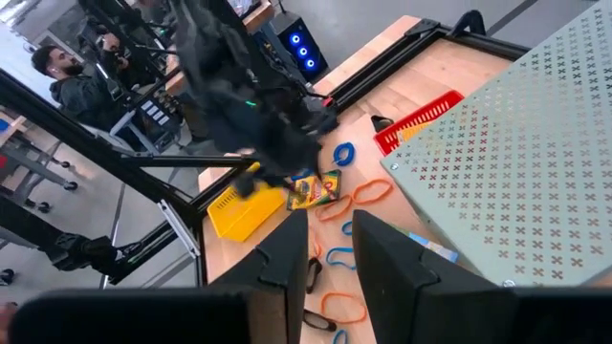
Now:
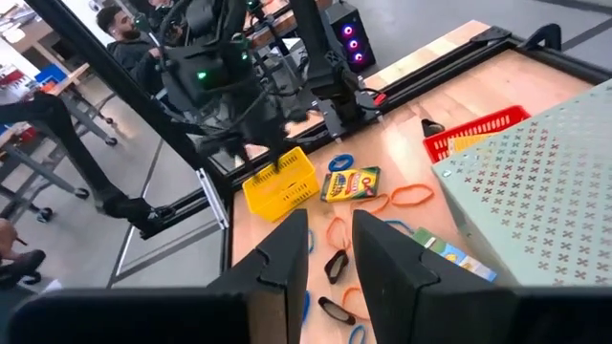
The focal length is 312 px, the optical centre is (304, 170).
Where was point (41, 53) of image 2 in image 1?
out of view
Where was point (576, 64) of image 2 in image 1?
[497, 45]
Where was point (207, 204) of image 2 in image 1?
[174, 236]
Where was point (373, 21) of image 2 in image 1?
[318, 26]
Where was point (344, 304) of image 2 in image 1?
[323, 311]
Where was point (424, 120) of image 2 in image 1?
[373, 117]
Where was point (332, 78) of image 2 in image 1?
[281, 90]
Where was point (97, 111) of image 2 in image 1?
[49, 156]
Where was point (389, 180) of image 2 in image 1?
[350, 180]
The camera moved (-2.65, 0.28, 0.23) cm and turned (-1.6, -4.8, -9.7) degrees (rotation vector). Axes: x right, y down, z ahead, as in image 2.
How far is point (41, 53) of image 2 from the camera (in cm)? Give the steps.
Same point in image 1: out of view, so can't triangulate
Depth ≈ 421.1 cm
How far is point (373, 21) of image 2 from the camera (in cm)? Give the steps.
Same point in image 1: (318, 26)
Lens distortion: small
Without the rotation = (318, 26) rotated by (1.6, 4.8, 9.7) degrees = (370, 21)
Shift in x = 370 - 373 = -3 px, too small to triangulate
Depth ≈ 329.6 cm
